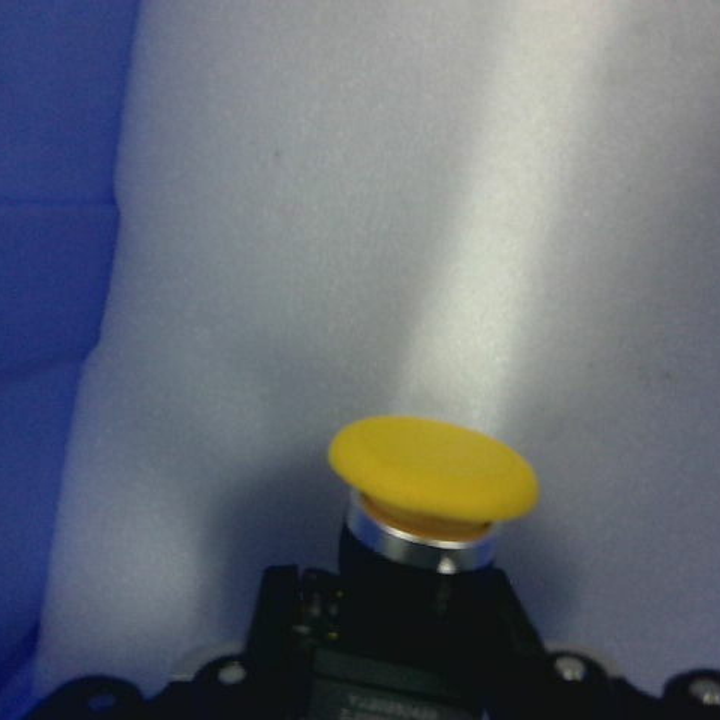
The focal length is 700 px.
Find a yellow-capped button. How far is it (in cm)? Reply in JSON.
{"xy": [434, 476], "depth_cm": 13.1}
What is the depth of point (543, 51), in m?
0.14
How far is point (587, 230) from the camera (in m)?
0.15
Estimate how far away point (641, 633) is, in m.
0.16
